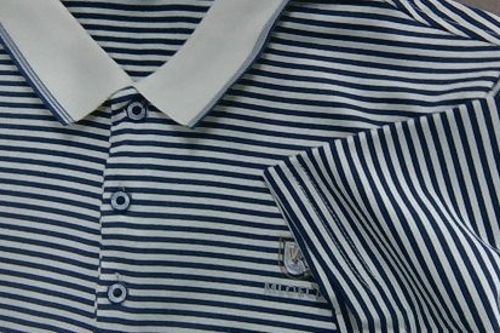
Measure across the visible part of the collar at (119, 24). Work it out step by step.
Actual span ≈ 15.9 cm
Endpoints: (1, 38), (283, 6)
Span in the image = √((283 - 1)² + (38 - 6)²) = 284 px
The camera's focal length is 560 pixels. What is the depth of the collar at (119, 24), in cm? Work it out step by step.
Distance from the camera = focal length · actual span / span in the image = 560 · 15.9 / 284 = 31.4 cm
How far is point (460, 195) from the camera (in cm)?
27.7
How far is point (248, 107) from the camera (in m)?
0.301
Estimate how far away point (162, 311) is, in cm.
29.4
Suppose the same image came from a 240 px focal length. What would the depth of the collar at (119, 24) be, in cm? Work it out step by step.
Distance from the camera = focal length · actual span / span in the image = 240 · 15.9 / 284 = 13.4 cm
